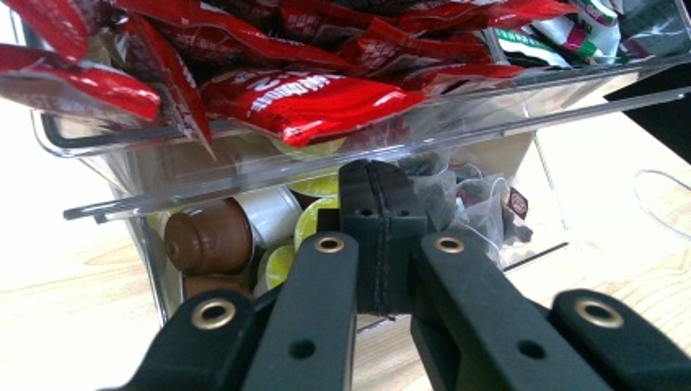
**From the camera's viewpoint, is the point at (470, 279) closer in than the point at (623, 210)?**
Yes

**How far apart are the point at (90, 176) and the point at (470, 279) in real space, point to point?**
Just about 332 millimetres.

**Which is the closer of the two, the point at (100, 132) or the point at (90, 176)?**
The point at (100, 132) is closer to the camera.

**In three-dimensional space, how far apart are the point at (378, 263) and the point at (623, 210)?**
Just about 433 millimetres.

